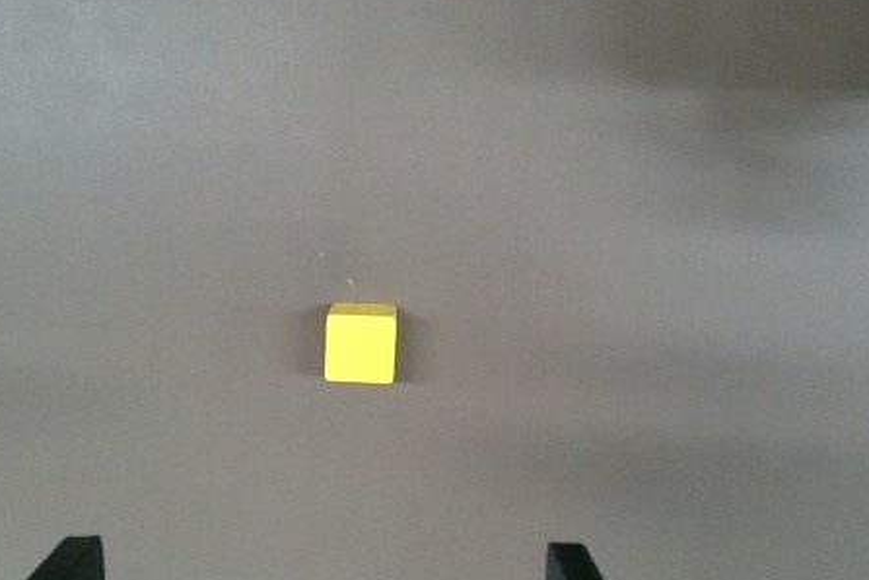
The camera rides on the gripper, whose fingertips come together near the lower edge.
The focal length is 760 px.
20 cm forward along the gripper axis — would that still leave it short of the block?
yes
Is the closest approach of the TCP's axis to the block within 4.5 cm?
yes
